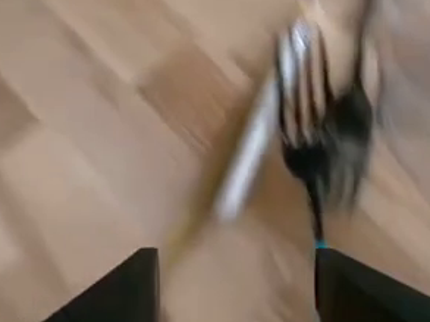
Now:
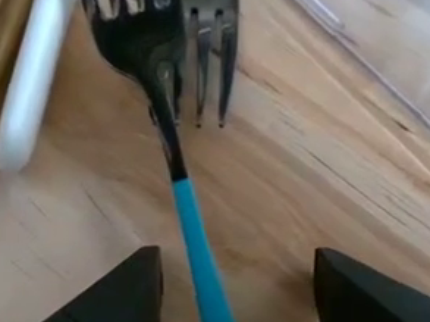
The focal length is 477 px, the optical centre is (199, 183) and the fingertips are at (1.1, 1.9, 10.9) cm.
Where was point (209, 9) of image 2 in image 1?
[351, 141]
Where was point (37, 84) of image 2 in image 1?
[247, 175]
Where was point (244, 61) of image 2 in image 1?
[373, 177]
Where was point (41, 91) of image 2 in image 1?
[249, 180]
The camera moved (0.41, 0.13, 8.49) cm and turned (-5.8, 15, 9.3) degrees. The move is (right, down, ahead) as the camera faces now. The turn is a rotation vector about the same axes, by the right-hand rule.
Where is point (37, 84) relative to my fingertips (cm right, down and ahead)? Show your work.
In image 1: (247, 175)
Lens distortion: small
With the camera's turn undone = (247, 175) rotated by (5.8, -15, -9.3) degrees = (116, 129)
Disparity in x = 116 - 37 = 79 px
Pixels from centre = 116 - 199 = -83 px
Depth = (focal length × move right - pixels from centre × move ahead) / disparity = (477 × 0.41 - (-83) × 8.49) / 79 = (195.57 - (-704.67)) / 79 = 900.24 / 79 = 11.4 cm
Right of the camera = (x - centre x) × depth / focal length = (37 - 199) × 11.4 / 477 = -3.9 cm
Down from the camera = (y - centre y) × depth / focal length = (84 - 183) × 11.4 / 477 = -2.4 cm
Offset = (right, down, depth) - fingertips = (-3.9, -2.4, 11.4) - (1.1, 1.9, 10.9) = (-5.0, -4.3, 0.5) cm
Between the fingers? no
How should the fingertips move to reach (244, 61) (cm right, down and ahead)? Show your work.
In image 1: (373, 177)
Lens distortion: small
With the camera's turn undone = (373, 177) rotated by (5.8, -15, -9.3) degrees = (236, 113)
Disparity in y = 113 - 61 = 52 px
Pixels from centre = 113 - 183 = -70 px
Depth = (focal length × move down - pixels from centre × move ahead) / disparity = (477 × 0.13 - (-70) × 8.49) / 52 = (62.01 - (-594.3)) / 52 = 656.31 / 52 = 12.6 cm
Right of the camera = (x - centre x) × depth / focal length = (244 - 199) × 12.6 / 477 = 1.2 cm
Down from the camera = (y - centre y) × depth / focal length = (61 - 183) × 12.6 / 477 = -3.2 cm
Offset = (right, down, depth) - fingertips = (1.2, -3.2, 12.6) - (1.1, 1.9, 10.9) = (0.1, -5.1, 1.7) cm
Between the fingers? no
